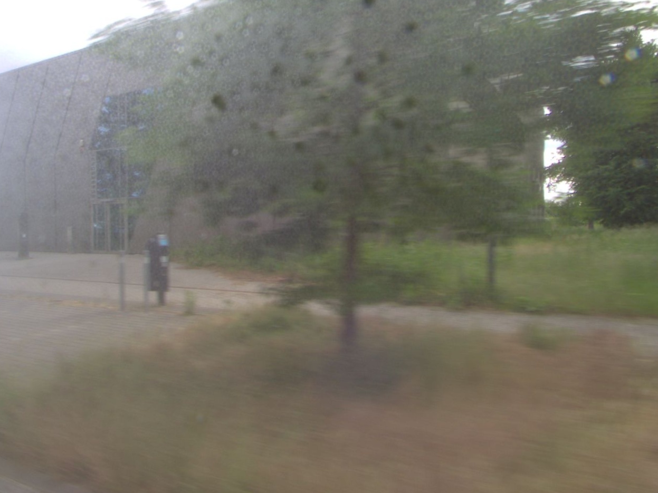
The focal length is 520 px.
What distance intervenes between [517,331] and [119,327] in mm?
5829

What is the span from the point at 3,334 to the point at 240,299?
14.1 ft

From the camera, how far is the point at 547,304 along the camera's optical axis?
346 inches

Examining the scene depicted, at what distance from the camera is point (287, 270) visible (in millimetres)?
13480

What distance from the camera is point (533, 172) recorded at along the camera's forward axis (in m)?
5.80

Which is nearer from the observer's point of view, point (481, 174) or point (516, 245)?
point (516, 245)

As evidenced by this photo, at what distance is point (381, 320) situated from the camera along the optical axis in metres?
7.61

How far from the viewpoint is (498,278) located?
34.6 ft

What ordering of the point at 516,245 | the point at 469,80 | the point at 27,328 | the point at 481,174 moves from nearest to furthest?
the point at 469,80 → the point at 516,245 → the point at 481,174 → the point at 27,328

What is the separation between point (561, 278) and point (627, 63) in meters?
6.59

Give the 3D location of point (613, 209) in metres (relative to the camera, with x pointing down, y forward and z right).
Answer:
(-2.86, 43.11, 22.17)

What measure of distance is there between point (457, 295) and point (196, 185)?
244 inches

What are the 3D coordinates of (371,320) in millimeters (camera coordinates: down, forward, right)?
(1016, 7542, 583)

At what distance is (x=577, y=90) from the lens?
3.67 meters

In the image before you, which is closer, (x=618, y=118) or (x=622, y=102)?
(x=622, y=102)

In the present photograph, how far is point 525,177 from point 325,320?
129 inches

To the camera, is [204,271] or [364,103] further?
[204,271]

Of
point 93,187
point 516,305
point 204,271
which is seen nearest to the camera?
point 516,305

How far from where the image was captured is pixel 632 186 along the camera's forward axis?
42562 millimetres

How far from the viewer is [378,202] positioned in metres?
3.99

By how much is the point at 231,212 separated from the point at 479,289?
19.9 ft

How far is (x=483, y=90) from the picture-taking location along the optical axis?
12.3ft

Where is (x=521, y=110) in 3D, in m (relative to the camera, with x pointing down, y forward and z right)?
(-0.85, 3.46, 1.22)
